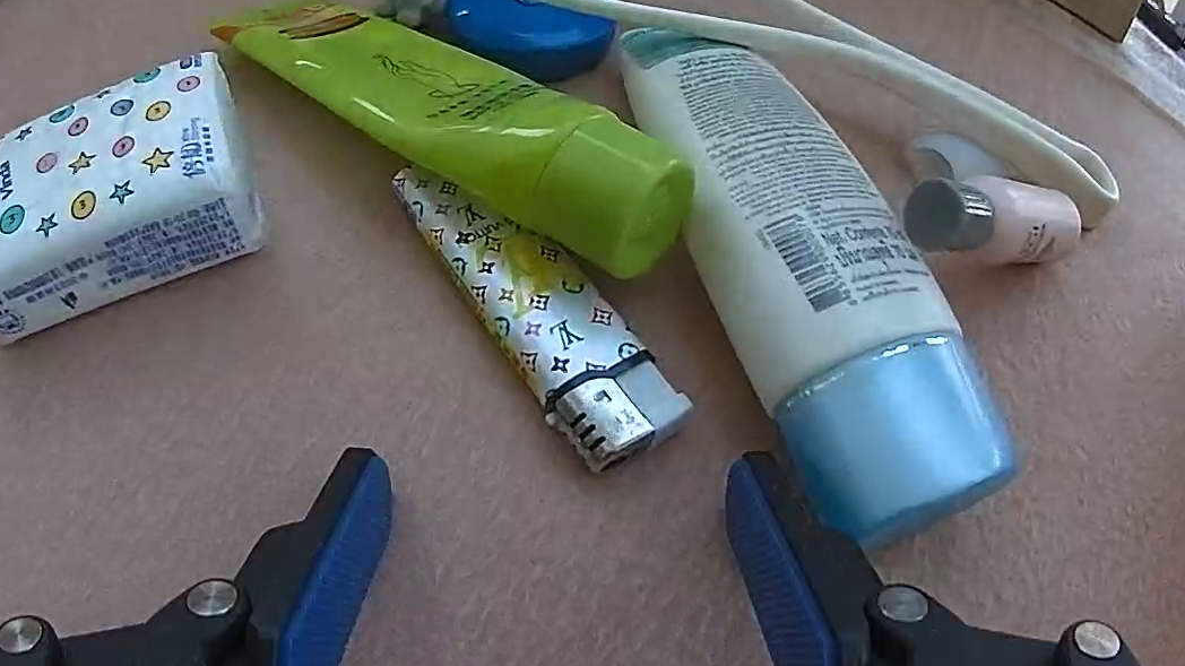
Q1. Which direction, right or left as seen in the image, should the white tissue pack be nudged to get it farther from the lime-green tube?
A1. left

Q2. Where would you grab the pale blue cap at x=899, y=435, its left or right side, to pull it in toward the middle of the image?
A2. left

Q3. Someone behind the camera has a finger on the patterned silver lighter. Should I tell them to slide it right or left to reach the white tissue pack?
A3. left

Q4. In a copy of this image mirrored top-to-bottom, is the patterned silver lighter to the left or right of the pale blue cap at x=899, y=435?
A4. left

